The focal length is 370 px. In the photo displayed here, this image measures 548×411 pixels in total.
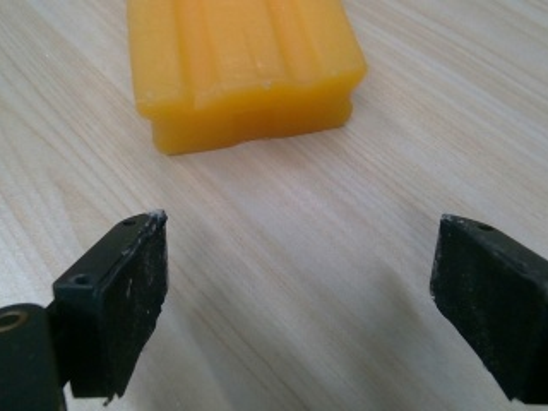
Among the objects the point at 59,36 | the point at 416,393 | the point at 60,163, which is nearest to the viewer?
the point at 416,393

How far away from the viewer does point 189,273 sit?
0.117 m

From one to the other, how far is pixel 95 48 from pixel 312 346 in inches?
5.70

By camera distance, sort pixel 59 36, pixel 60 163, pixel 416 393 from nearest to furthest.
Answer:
1. pixel 416 393
2. pixel 60 163
3. pixel 59 36

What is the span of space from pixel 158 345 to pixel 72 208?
56mm

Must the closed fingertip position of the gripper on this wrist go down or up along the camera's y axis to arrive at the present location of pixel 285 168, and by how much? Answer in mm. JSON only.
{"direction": "up", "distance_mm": 20}

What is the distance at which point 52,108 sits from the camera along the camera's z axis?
0.462ft

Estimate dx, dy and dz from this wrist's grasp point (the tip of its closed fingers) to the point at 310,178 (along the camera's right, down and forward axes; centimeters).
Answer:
(0.7, -1.6, 1.9)

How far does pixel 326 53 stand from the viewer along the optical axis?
116 mm

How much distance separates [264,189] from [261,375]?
5.9cm

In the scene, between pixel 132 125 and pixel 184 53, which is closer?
pixel 184 53

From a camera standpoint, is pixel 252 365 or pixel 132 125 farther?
pixel 132 125

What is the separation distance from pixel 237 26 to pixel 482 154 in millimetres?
98

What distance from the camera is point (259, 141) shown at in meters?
0.137

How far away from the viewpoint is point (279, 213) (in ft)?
0.414

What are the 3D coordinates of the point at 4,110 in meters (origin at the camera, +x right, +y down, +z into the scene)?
(-0.105, -0.037, 0.140)

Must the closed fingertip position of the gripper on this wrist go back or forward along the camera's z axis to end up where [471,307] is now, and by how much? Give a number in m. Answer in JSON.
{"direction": "back", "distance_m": 0.032}

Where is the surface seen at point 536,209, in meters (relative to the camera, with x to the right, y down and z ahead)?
(0.090, 0.001, 0.130)

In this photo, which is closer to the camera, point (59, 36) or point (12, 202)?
point (12, 202)

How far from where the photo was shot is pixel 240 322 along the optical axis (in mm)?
112

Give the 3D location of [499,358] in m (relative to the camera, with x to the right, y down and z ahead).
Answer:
(0.044, 0.030, 0.073)

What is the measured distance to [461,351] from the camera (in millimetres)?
111

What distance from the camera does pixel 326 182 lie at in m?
0.131

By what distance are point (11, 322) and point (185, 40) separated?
0.093 metres

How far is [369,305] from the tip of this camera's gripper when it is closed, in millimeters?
34

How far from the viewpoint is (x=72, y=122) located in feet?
0.454
